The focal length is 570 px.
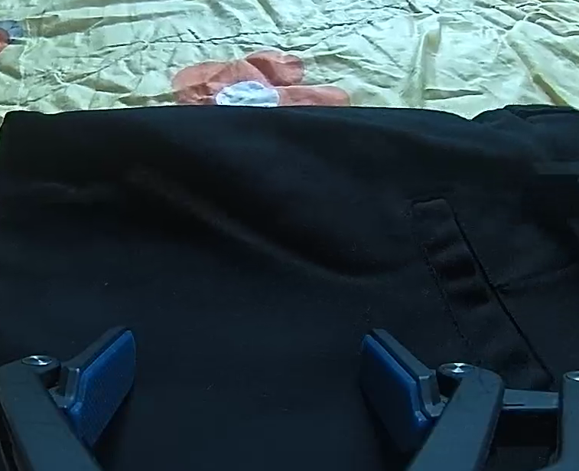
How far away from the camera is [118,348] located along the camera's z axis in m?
0.128

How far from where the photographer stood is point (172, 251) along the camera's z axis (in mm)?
183

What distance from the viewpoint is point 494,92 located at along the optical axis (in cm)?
31.1

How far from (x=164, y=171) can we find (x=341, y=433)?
0.369 ft

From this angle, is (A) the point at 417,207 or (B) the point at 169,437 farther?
(A) the point at 417,207

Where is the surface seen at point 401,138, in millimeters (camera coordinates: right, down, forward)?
(42, -36, 207)

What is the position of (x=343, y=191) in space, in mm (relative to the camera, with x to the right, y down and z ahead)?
(18, -15, 194)

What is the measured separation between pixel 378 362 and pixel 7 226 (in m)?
0.148

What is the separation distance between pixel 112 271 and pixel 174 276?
0.022 m

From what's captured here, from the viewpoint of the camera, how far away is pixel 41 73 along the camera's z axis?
31.4cm

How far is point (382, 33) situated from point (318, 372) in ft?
0.876

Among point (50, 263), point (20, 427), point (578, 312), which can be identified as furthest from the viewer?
point (50, 263)

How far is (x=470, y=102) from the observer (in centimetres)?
30.3

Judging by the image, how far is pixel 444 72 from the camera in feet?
1.063

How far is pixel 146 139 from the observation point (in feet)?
0.678

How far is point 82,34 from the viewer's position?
35.1cm

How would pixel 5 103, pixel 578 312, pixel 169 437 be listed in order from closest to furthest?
pixel 169 437, pixel 578 312, pixel 5 103

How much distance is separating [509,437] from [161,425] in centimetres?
9.0

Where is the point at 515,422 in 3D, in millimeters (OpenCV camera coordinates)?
(41, 34, 94)

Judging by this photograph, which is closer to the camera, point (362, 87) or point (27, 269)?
point (27, 269)

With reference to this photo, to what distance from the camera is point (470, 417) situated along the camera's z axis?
3.36 inches

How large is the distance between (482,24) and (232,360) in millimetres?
328

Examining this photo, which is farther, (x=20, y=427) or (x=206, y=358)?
(x=206, y=358)
